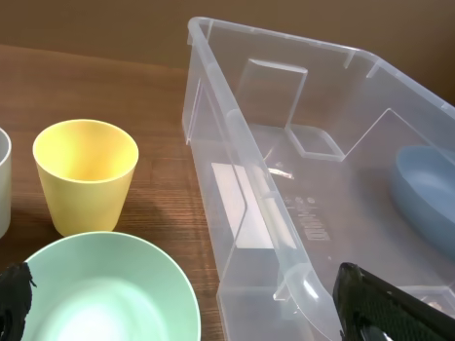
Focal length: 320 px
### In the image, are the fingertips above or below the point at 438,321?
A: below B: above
B: above

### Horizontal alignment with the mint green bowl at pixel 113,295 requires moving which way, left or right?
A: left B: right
A: left

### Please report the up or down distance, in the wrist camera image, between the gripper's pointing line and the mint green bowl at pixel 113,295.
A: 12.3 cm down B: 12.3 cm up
A: 12.3 cm down

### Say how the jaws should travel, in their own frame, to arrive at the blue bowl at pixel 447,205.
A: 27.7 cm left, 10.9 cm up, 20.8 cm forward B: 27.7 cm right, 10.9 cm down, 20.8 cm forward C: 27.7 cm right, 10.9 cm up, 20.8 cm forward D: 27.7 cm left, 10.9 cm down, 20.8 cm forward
B: 27.7 cm right, 10.9 cm down, 20.8 cm forward

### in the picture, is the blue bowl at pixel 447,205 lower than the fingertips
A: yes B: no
B: no

